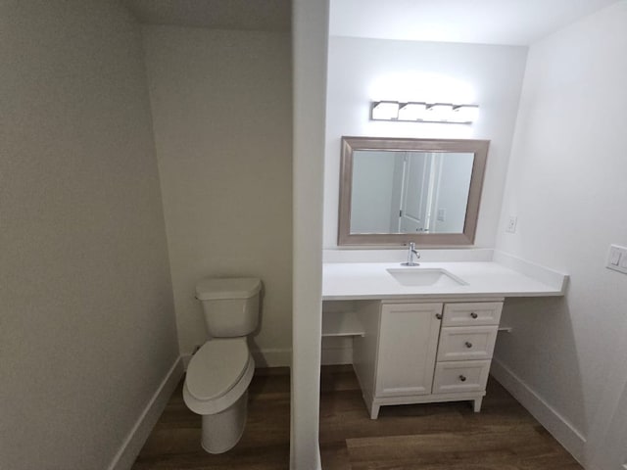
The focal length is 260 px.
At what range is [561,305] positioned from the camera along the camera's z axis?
152 cm

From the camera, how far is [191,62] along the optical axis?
5.08 feet

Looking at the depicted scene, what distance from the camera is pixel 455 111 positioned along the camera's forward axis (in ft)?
5.73

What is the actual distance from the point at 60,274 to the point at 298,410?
3.53 ft

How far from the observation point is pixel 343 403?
5.79 ft

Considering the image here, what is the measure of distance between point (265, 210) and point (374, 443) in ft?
5.08

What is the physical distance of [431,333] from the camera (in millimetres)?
1511

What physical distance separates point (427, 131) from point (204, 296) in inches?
72.1

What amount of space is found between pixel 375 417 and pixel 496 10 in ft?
7.77

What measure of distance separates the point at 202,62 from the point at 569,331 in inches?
103

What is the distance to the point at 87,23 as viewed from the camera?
1.12m

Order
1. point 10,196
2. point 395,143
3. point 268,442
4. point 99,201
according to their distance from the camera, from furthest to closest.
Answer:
point 395,143 > point 268,442 > point 99,201 > point 10,196

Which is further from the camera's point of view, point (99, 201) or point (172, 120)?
point (172, 120)

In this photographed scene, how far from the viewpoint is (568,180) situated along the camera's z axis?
1.47 metres

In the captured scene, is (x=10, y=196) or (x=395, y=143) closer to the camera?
(x=10, y=196)

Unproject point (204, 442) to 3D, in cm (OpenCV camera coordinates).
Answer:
(-60, 114, 145)

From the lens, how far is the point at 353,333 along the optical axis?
176 centimetres

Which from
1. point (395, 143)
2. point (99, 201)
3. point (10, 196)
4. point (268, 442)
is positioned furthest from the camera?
point (395, 143)

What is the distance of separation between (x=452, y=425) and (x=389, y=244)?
1183 millimetres

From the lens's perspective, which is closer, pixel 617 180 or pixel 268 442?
pixel 617 180

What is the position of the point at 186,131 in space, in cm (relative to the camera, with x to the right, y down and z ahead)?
(-79, -64, 163)

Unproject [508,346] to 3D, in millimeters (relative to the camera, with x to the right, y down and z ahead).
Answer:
(1407, 800, 1895)

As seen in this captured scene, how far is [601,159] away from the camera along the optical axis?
4.31 ft
